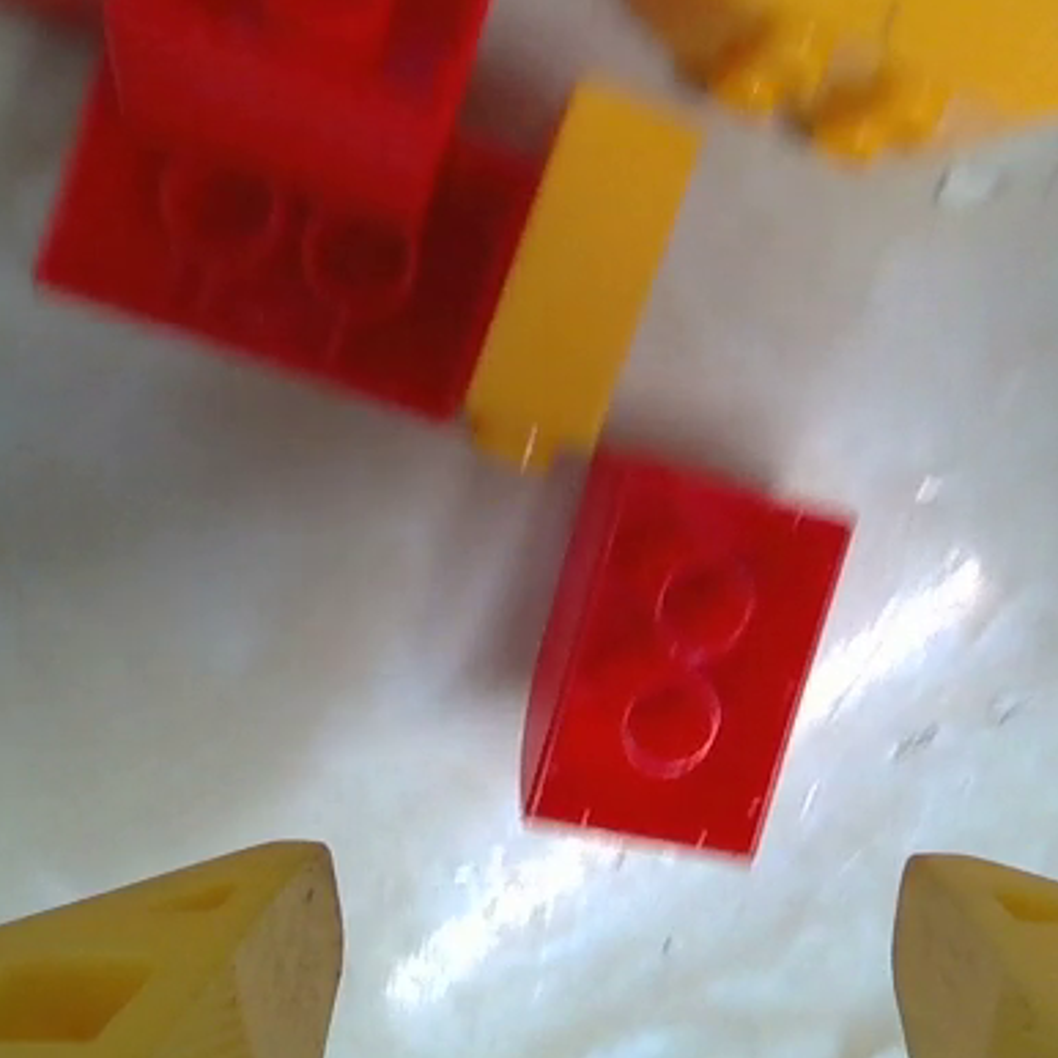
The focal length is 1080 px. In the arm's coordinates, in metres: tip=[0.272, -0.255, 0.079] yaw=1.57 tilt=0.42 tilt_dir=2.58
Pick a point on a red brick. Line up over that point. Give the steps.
Red brick: at (686, 650)
Going straight down, the gripper lands at: (541, 744)
Error right in the image ~ 0.019 m
Error up in the image ~ 0.012 m
Image right, in the arm's axes = (cos(yaw), sin(yaw)) = (cos(1.57), sin(1.57)) = (0.001, 1.000)
Image up, in the arm's axes = (-sin(yaw), cos(yaw)) = (-1.000, 0.001)
Move = error right * image right + error up * image up = 0.019 * (0.001, 1.000) + 0.012 * (-1.000, 0.001) = (-0.012, 0.019) m
New position = tip + move = (0.272, -0.255) + (-0.012, 0.019) = (0.260, -0.236) m
Distance to move = sqrt((-0.012)**2 + 0.019**2) = 0.022 m
Already lined up (within 0.02 m)? 0.022 >= 0.02, so no
